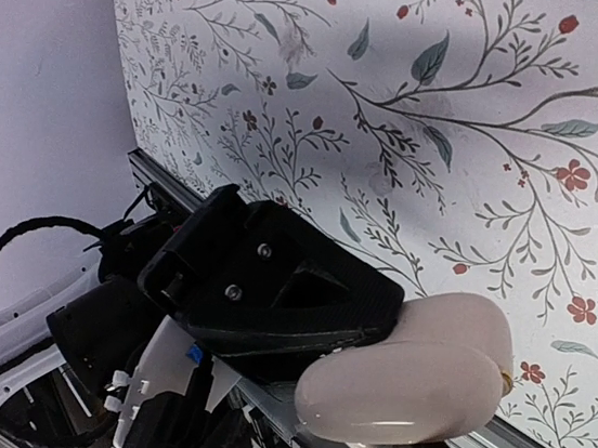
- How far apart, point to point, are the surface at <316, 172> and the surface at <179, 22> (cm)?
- Straight line: 22.2 cm.
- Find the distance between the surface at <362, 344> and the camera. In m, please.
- 0.100 m.
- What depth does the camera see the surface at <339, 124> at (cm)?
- It's about 23.2 cm away.
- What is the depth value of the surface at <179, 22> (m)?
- Estimated at 0.325 m.
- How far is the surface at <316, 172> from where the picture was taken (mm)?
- It's roughly 269 mm from the lens.
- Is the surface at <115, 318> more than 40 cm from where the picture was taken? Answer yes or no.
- No.
